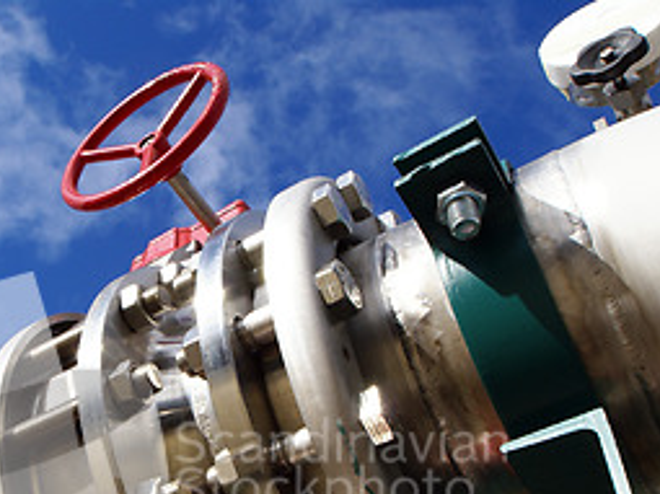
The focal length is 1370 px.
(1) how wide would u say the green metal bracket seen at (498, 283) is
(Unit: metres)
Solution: Best guess: 0.076 metres.
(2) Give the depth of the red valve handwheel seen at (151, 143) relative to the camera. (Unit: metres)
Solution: Around 1.415 metres.
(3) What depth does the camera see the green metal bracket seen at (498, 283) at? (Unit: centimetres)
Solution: Approximately 109.2 centimetres.
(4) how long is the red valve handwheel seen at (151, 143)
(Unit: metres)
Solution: About 0.209 metres.
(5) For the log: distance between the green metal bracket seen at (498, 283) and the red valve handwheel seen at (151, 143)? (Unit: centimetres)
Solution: ~46.4 centimetres
